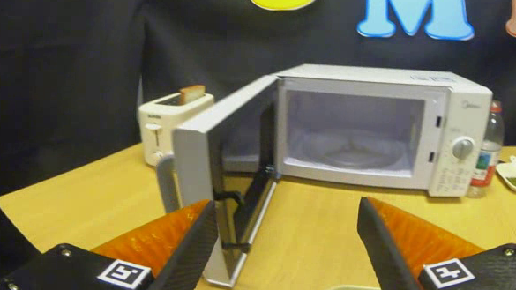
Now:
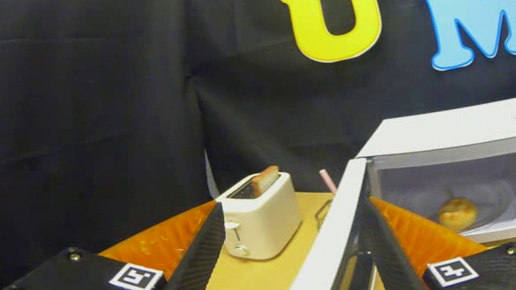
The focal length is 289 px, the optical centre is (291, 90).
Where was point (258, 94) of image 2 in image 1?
[198, 30]
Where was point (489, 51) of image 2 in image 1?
[410, 29]
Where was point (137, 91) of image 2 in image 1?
[94, 10]
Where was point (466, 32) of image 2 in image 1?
[393, 9]
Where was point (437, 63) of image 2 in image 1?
[361, 29]
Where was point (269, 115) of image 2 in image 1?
[204, 51]
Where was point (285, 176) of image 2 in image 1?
[209, 97]
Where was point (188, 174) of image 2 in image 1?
[120, 93]
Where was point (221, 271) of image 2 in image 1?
[135, 176]
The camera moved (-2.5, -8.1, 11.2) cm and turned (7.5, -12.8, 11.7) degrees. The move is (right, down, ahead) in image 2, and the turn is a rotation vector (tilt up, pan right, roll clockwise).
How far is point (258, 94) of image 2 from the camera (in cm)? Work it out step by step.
Same point in image 1: (198, 30)
Lens distortion: too large to triangulate
Estimated depth ≈ 94.9 cm
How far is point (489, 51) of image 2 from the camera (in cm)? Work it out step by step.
Same point in image 1: (410, 29)
Lens distortion: too large to triangulate
Estimated depth ≈ 59.4 cm
